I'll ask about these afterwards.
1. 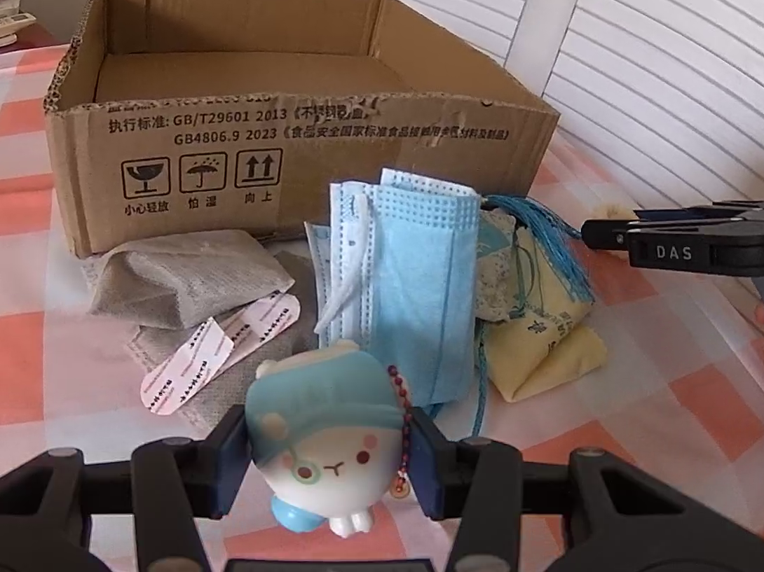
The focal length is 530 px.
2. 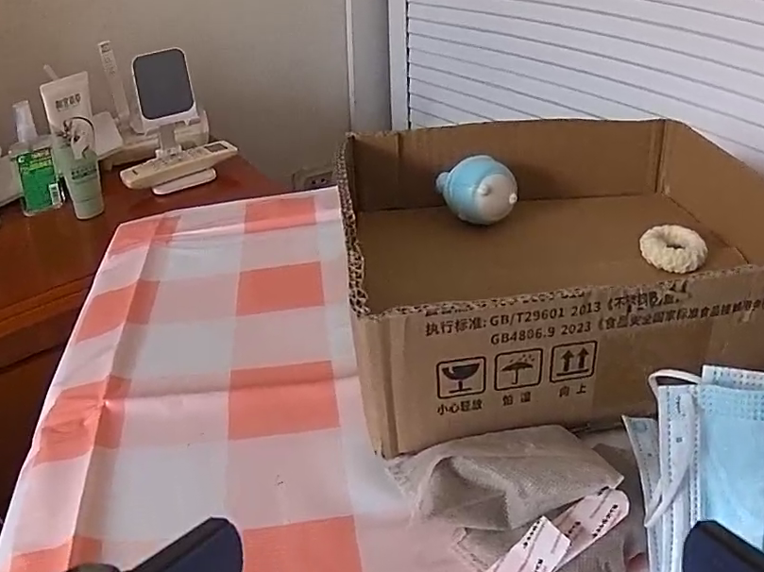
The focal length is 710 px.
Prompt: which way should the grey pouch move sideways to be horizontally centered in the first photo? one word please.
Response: right

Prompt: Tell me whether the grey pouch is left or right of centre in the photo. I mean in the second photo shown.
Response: right

